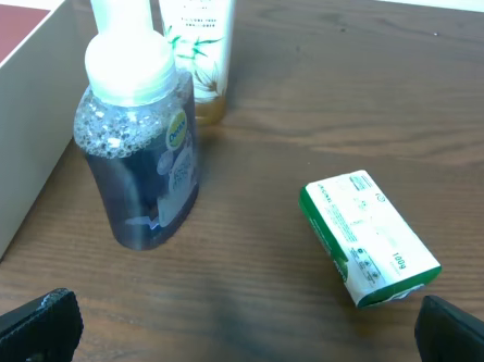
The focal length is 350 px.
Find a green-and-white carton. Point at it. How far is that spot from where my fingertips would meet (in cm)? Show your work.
Where the fingertips would meet: at (241, 323), depth ≈ 9.5 cm
Green-and-white carton: at (387, 264), depth ≈ 21.4 cm
Ahead = object depth - fingertip depth = 21.4 - 9.5 = 11.9 cm
Right of the fingertips ≈ 8.9 cm
Down from the fingertips ≈ 0.8 cm
Straight-line distance = √(ahead² + right² + down²) = √(11.9² + 8.9² + 0.8²) = 14.9 cm
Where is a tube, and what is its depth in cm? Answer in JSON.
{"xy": [198, 20], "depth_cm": 25.1}
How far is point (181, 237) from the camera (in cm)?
24.8
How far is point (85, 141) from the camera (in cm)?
17.3
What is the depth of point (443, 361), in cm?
8.3
